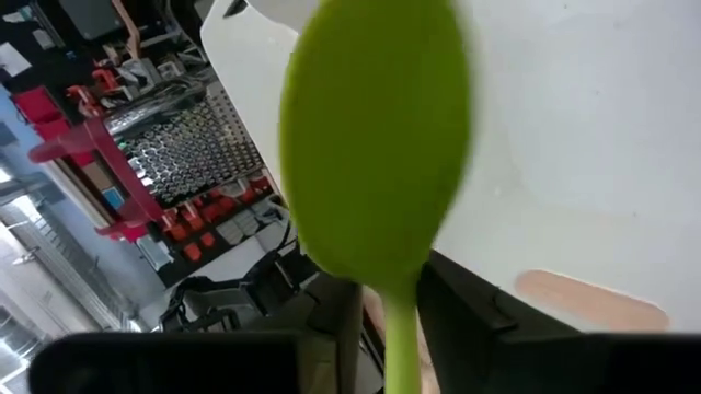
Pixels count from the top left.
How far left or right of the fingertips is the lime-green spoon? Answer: 0.5 cm to the left, approximately.
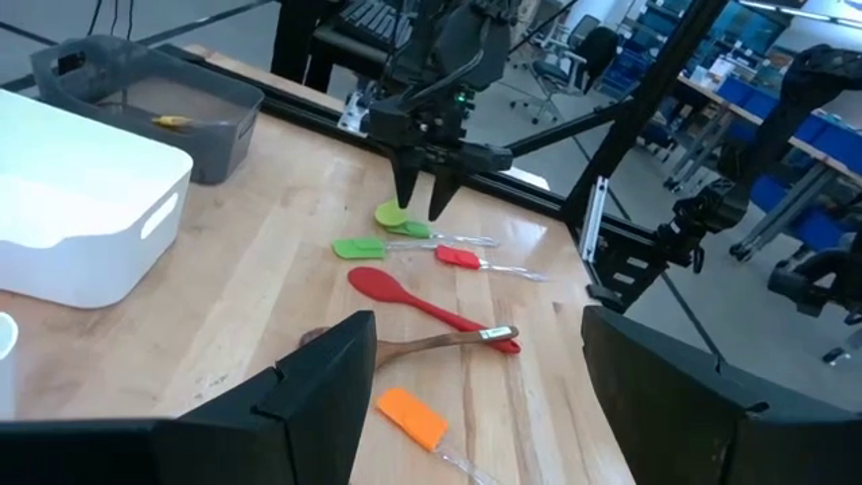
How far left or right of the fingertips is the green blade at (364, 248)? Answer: 9.3 cm to the left, approximately.
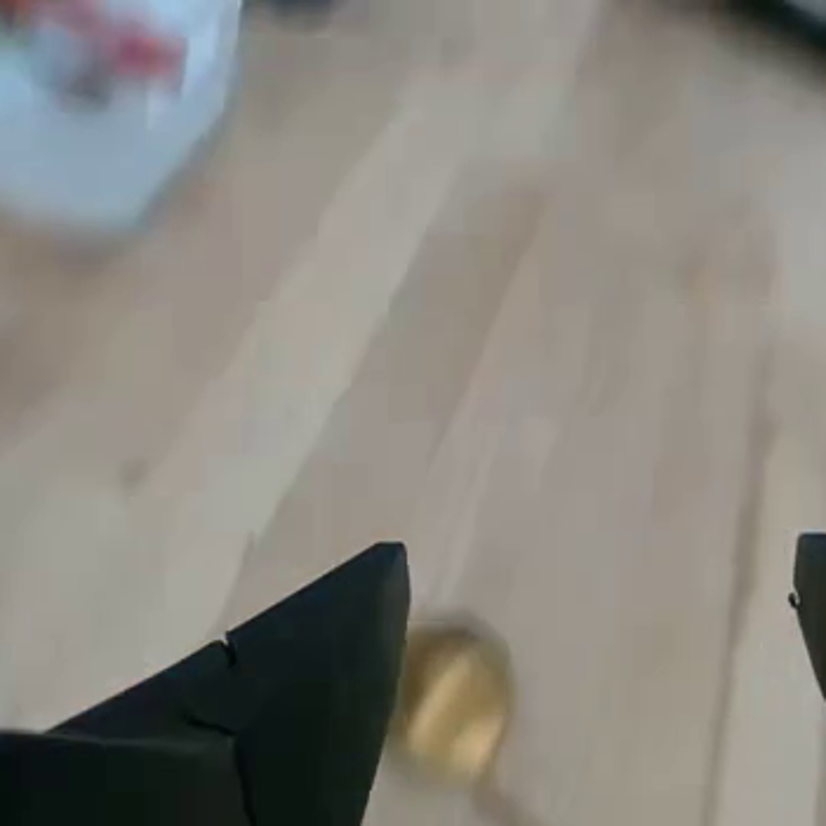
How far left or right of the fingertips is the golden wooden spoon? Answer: 3.4 cm to the left, approximately.
